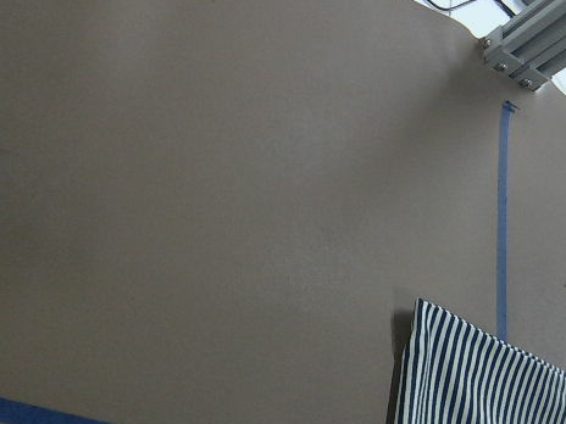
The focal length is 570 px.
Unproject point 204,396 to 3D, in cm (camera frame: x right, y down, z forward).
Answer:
(-4.2, 9.8, 30.7)

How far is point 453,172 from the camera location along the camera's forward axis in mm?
453

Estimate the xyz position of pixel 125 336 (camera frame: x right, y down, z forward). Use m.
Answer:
(-0.081, 0.065, 0.299)

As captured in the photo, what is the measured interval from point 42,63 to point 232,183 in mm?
128

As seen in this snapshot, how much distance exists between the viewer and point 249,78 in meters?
0.393

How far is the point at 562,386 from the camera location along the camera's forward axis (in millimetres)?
410

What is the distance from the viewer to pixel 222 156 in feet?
1.188

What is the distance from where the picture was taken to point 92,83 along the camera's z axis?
0.340 metres

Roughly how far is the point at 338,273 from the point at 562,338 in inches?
8.32

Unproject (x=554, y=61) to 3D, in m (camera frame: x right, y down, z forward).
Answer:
(0.245, -0.136, 0.498)

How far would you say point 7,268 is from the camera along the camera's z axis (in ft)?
0.939

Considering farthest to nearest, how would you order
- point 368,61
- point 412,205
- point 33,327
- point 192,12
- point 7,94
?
1. point 368,61
2. point 412,205
3. point 192,12
4. point 7,94
5. point 33,327

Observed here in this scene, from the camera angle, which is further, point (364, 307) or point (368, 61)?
point (368, 61)

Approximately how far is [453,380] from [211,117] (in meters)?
0.237

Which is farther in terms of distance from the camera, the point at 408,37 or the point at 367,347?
the point at 408,37

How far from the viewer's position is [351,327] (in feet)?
1.184

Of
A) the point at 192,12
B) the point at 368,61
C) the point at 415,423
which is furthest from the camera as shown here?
the point at 368,61

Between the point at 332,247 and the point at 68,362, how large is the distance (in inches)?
6.76

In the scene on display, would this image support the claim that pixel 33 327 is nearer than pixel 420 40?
Yes

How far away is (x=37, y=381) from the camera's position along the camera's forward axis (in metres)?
0.275

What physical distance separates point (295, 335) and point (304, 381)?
2.7 centimetres

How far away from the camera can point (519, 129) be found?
1.675 ft

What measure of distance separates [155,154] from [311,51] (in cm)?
15.7
